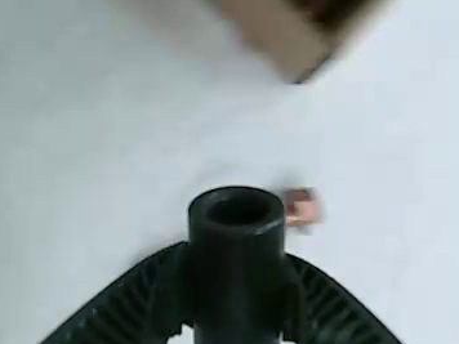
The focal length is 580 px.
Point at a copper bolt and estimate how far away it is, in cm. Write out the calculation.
Pixel: (299, 206)
Edges: (298, 187), (306, 228)
Apparent size = √((306 − 298)² + (228 − 187)²) = 42 px
True size ≈ 1.6 cm
Distance = focal length × true size ÷ apparent size = 580 × 1.6 ÷ 42 = 22.1 cm
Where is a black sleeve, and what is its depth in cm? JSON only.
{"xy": [236, 289], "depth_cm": 12.2}
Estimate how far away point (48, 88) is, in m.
0.21
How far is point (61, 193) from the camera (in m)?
0.22
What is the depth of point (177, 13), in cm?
21.8
